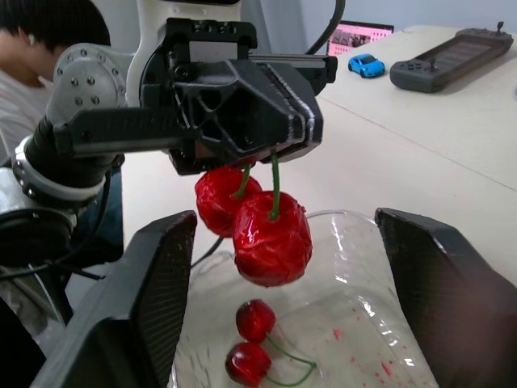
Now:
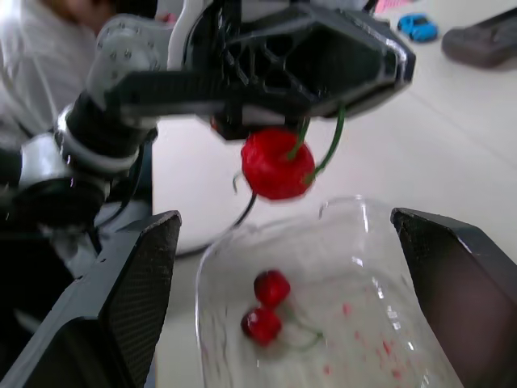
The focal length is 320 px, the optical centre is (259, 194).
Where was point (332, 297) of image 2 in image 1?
[321, 322]
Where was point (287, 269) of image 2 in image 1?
[269, 298]
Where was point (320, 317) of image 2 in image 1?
[310, 345]
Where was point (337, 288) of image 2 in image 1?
[324, 311]
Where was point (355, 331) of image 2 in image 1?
[349, 355]
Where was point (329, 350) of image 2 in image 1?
[326, 380]
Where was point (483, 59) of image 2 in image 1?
[428, 85]
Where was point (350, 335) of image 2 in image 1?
[345, 360]
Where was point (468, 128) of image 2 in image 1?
[427, 145]
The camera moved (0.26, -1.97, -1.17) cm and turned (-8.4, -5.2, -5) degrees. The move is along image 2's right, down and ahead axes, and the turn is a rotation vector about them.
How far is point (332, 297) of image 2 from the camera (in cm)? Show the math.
Match in image 1: (321, 322)
Lens distortion: small
With the camera's turn undone = (321, 322) rotated by (8.4, 5.2, 5) degrees = (339, 278)
Parallax in y = 278 - 297 = -19 px
Pixels from centre = 278 - 194 = 84 px
Depth = (focal length · move down - pixels from centre · move ahead) / parallax = (320 · (-1.97) - 84 · (-1.17)) / (-19) = (-630.4 - (-98.28)) / (-19) = -532.12 / (-19) = 28.0 cm
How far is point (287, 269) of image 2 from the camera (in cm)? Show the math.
Match in image 1: (269, 298)
Lens distortion: small
With the camera's turn undone = (269, 298) rotated by (8.4, 5.2, 5) degrees = (291, 250)
Parallax in y = 250 - 269 = -19 px
Pixels from centre = 250 - 194 = 56 px
Depth = (focal length · move down - pixels from centre · move ahead) / parallax = (320 · (-1.97) - 56 · (-1.17)) / (-19) = (-630.4 - (-65.52)) / (-19) = -564.88 / (-19) = 29.7 cm
